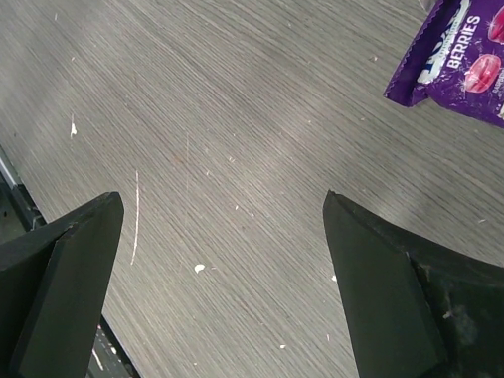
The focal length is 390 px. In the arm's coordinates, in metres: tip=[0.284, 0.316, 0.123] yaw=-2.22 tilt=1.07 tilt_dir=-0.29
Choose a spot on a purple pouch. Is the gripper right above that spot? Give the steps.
Purple pouch: pixel (478, 55)
Spot straight below the gripper: (319, 197)
Error right in the picture: about 0.087 m
Error up in the picture: about 0.064 m
Picture right, in the arm's axes = (cos(yaw), sin(yaw)) = (cos(-2.22), sin(-2.22)) = (-0.605, -0.797)
Picture up, in the arm's axes = (-sin(yaw), cos(yaw)) = (0.797, -0.605)
Move = error right * picture right + error up * picture up = 0.087 * (-0.605, -0.797) + 0.064 * (0.797, -0.605) = (-0.002, -0.108) m
Target = tip + move = (0.284, 0.316) + (-0.002, -0.108) = (0.282, 0.208) m
Length of the move = sqrt((-0.002)^2 + (-0.108)^2) = 0.108 m
Lined up (within 0.02 m)? 0.108 >= 0.02, so no
